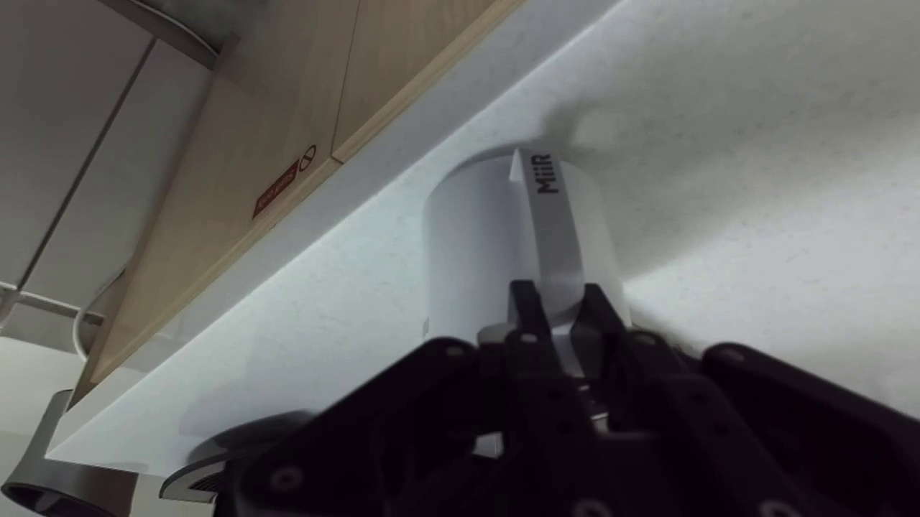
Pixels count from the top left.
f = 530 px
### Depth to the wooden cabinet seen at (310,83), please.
I'd say 19.1 inches.

